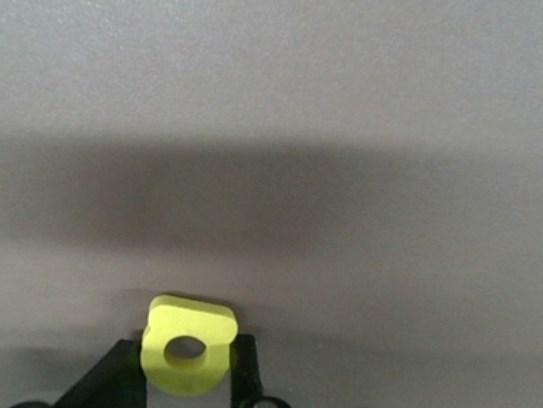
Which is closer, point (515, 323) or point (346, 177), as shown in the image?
point (346, 177)

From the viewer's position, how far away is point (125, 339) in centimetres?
16.3

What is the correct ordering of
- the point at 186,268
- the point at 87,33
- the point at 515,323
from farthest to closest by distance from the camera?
the point at 515,323
the point at 186,268
the point at 87,33

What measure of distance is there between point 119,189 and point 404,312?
95mm

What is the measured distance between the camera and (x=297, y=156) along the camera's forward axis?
15.9 cm

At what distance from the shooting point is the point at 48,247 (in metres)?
0.15

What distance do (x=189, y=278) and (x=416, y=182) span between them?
0.238 ft

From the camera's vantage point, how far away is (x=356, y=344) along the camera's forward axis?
0.18m

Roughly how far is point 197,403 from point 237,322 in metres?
0.03

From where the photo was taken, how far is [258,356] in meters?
0.17

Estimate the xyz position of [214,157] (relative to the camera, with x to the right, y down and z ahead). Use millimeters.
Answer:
(-16, -13, 155)

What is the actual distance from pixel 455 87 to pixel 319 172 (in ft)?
0.15

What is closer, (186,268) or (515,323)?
(186,268)

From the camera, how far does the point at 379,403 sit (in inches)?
7.23

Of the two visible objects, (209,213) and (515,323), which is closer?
(209,213)

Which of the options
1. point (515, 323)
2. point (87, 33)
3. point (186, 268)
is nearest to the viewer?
point (87, 33)

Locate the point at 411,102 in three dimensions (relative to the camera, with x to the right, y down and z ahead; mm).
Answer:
(40, -29, 161)

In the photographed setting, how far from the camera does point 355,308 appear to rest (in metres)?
0.17

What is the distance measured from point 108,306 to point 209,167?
0.166 feet

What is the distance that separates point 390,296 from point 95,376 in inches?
3.54

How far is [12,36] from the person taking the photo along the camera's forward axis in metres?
0.14

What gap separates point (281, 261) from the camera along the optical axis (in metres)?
0.17

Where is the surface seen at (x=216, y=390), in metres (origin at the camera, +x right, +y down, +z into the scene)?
(-0.017, 0.057, 0.172)
